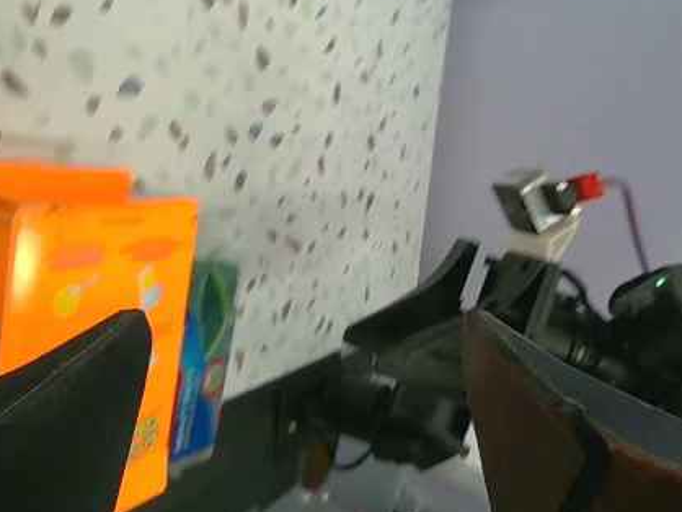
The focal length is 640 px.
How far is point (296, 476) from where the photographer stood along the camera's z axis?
25.54 inches

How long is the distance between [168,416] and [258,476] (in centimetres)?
27.3

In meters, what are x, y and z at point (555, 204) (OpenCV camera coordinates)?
(0.144, -0.035, 0.424)

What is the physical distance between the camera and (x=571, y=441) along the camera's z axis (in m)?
0.083

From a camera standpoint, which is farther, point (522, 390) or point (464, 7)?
point (464, 7)

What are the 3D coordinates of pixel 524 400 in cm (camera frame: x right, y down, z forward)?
(2.9, 2.3, 10.2)

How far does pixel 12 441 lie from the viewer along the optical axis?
85 millimetres

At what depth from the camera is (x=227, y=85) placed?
0.461 metres

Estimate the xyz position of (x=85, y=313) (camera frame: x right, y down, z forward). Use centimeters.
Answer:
(-10.8, 2.4, 27.1)

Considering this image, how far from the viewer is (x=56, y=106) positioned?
337mm

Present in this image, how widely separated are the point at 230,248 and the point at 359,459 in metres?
0.337

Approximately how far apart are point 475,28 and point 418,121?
0.175 metres

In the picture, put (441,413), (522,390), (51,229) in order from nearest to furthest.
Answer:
(522,390)
(51,229)
(441,413)

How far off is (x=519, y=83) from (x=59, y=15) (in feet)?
2.144

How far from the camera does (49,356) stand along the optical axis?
0.111 meters

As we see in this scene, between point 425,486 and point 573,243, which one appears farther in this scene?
point 425,486

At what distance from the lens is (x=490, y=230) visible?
88.2cm

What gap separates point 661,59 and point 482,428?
778mm

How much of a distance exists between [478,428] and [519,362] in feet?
0.101

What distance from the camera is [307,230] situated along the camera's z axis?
1.969 ft

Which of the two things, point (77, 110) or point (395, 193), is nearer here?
point (77, 110)

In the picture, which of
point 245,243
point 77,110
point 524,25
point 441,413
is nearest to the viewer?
point 77,110

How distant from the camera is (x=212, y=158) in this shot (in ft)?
1.510
